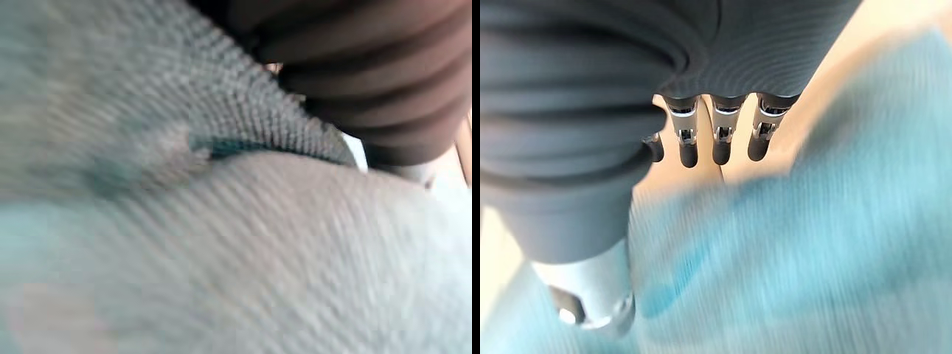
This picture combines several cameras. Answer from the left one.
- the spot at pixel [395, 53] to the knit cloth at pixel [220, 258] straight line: 7.3 cm
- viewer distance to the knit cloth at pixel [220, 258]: 6.4 cm
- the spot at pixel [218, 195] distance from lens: 7.3 cm
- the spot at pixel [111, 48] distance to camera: 8.4 cm
